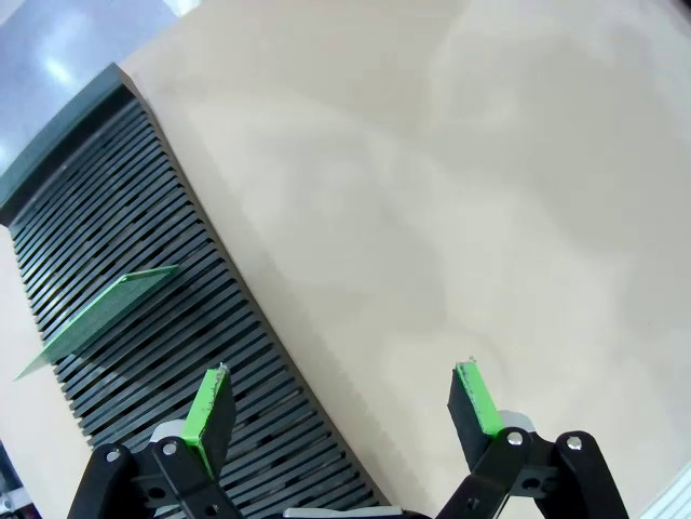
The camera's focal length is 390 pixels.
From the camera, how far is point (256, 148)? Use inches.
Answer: ~10.8 inches
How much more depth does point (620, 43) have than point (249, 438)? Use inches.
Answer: ~1.4 inches
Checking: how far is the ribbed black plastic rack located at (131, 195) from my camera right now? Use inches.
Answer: ~10.0 inches
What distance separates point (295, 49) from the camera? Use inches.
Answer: ~11.2 inches
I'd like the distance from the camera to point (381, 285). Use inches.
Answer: ~10.0 inches
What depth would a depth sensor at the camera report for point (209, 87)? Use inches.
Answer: ~11.3 inches
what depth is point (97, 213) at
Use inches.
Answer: ~10.1 inches
